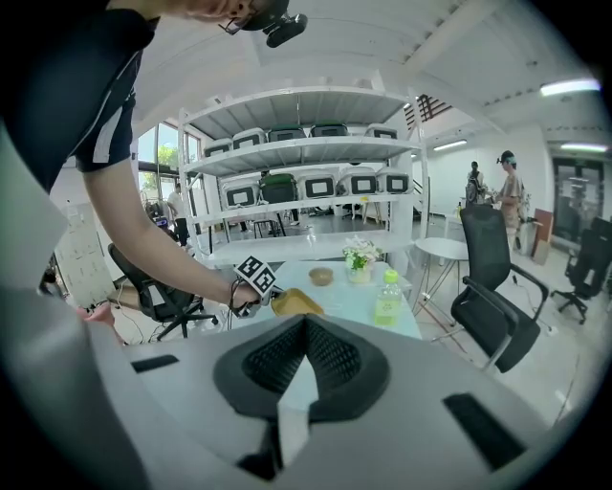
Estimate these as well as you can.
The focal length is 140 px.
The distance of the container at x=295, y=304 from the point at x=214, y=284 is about 27.0 cm.
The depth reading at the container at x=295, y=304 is 47.0 cm.
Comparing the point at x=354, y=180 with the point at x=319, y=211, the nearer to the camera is the point at x=354, y=180.
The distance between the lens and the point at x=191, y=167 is 85.1 cm.
